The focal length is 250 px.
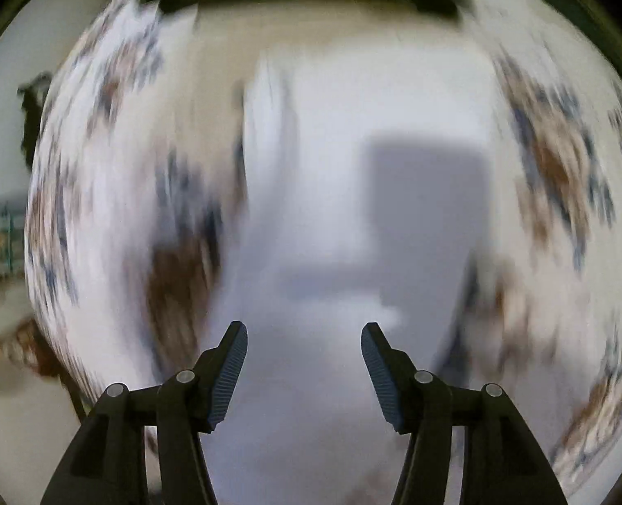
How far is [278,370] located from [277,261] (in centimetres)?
6.9

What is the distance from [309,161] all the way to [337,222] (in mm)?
39

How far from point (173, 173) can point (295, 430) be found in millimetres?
203

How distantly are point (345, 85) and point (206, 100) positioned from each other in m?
0.101

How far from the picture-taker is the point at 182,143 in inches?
6.15

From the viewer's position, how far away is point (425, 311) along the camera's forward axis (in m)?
0.128

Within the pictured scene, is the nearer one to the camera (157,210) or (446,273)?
(446,273)

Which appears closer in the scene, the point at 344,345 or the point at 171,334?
the point at 344,345

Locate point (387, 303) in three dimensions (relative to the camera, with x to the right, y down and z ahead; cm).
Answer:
(4.2, 2.8, 13.3)

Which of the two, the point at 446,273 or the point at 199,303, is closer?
the point at 446,273

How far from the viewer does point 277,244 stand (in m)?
0.144

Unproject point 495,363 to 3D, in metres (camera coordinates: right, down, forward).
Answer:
(0.122, 0.070, 0.120)

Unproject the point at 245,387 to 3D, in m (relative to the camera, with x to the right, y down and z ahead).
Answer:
(-0.045, 0.093, 0.152)

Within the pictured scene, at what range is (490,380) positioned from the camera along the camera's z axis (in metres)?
0.120

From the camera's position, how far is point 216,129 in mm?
151

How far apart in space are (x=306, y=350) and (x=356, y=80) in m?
0.170

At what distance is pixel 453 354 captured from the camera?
126mm

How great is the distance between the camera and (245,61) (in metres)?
0.145

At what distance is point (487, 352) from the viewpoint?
0.398 feet

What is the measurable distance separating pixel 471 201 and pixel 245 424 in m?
0.214

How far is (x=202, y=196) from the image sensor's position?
0.154 m
